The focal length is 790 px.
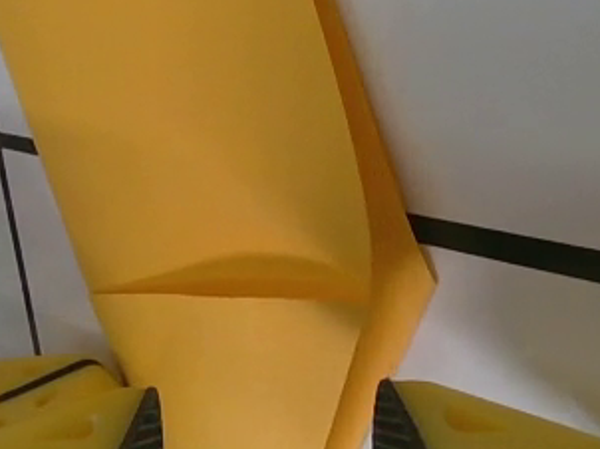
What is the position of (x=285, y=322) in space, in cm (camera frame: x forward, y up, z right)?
(12.7, -1.5, -0.3)

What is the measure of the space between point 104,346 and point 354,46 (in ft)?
0.346

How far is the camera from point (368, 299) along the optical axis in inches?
4.43

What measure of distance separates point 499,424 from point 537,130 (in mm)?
33

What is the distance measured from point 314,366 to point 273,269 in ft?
0.053

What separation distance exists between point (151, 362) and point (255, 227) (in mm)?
48

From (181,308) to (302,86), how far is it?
5.5cm

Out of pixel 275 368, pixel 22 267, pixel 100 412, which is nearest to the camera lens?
pixel 100 412

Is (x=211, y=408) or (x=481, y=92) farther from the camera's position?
(x=211, y=408)

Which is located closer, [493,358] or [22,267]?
[493,358]

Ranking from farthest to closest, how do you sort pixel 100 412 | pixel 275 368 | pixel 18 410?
1. pixel 18 410
2. pixel 275 368
3. pixel 100 412

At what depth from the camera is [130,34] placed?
135mm

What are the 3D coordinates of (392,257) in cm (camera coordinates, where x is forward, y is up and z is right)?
(10.9, -0.4, 1.2)

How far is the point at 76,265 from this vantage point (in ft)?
0.582

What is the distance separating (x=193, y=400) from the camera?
0.152 metres

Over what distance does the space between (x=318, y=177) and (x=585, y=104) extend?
40mm

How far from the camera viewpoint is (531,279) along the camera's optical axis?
0.320 feet

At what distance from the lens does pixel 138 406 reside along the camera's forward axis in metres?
0.086

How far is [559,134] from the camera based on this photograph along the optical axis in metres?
0.089

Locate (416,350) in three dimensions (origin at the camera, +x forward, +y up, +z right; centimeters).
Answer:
(11.5, -1.8, 1.6)

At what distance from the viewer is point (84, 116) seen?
6.02 inches

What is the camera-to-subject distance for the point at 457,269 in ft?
0.343

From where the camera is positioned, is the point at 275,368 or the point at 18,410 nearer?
the point at 275,368
